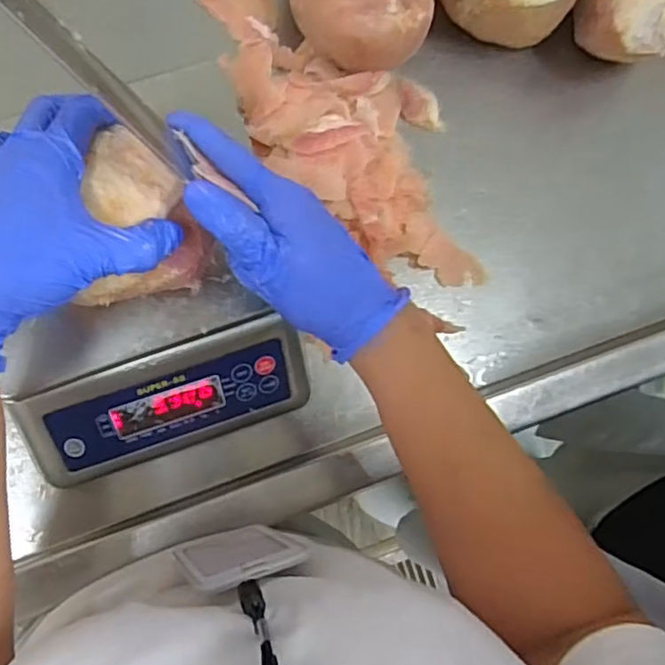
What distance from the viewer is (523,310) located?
606mm

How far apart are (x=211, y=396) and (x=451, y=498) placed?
0.214 meters

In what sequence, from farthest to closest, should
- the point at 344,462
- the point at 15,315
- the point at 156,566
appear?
the point at 344,462 → the point at 156,566 → the point at 15,315

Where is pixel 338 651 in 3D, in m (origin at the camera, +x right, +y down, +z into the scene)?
(0.001, 0.132, 0.253)

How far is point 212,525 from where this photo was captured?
474 mm

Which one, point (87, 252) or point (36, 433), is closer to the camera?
point (87, 252)

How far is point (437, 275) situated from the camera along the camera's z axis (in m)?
0.599

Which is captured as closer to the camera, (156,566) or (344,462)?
(156,566)

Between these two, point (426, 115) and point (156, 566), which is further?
point (426, 115)

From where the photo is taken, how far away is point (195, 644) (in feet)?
0.839

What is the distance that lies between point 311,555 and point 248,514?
151 mm

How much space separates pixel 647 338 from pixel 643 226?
0.123m

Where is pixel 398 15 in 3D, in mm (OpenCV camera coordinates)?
(48, -257, 538)

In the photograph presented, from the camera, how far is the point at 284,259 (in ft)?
1.074

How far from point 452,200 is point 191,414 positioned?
32.2cm

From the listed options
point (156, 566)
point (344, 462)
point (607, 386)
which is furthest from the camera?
point (607, 386)

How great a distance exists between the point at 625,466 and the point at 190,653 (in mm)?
690

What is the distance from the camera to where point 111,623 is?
26.1 centimetres

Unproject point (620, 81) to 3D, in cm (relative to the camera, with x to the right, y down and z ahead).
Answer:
(28.0, -24.8, 68.4)

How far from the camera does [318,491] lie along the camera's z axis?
1.642 feet

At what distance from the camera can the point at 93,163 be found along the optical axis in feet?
1.086

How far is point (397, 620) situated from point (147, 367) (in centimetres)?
26.0

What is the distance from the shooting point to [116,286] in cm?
33.4
